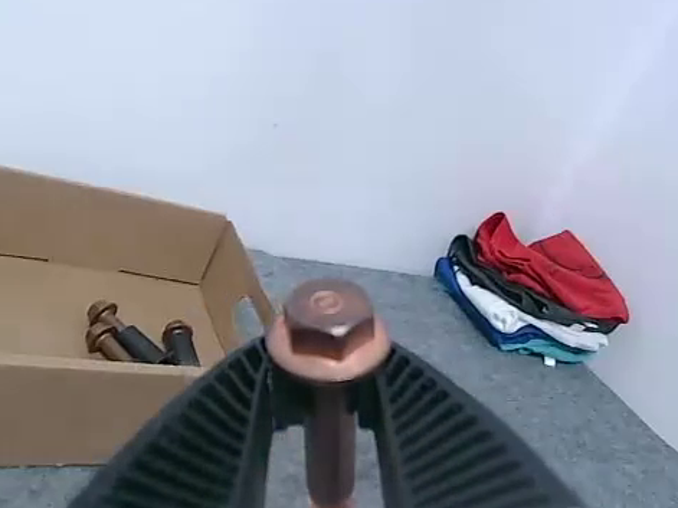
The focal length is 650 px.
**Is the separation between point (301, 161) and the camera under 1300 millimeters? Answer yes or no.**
yes

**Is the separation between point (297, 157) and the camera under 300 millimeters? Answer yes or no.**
no

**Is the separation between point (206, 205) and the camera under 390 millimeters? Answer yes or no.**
no

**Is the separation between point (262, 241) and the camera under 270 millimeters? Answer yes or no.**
no

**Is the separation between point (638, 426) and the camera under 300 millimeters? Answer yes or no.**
no

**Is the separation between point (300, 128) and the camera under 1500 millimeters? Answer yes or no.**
yes

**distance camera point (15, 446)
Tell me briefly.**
Roughly 323 millimeters.

